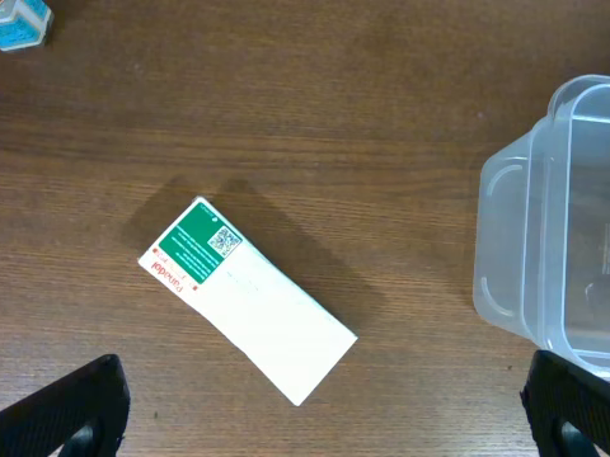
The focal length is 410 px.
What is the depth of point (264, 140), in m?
0.268
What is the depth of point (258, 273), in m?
0.230
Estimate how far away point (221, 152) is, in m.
0.264
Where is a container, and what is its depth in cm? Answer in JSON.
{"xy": [12, 20], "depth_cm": 23.2}
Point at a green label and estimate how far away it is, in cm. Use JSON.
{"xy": [200, 241], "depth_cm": 22.9}
